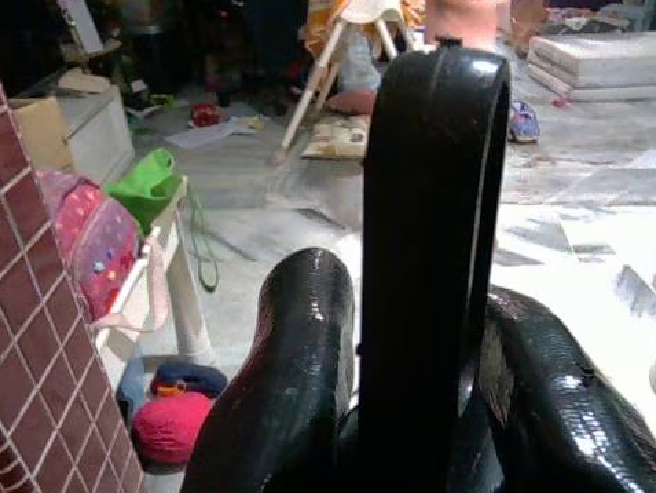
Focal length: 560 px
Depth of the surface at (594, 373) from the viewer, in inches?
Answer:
2.5in
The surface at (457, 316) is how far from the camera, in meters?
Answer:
0.059m
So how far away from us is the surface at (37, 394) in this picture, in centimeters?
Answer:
47.3cm
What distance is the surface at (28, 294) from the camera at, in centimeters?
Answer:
47.3cm
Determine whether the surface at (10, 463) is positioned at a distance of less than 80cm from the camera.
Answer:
Yes
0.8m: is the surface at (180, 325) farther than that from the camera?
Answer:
Yes
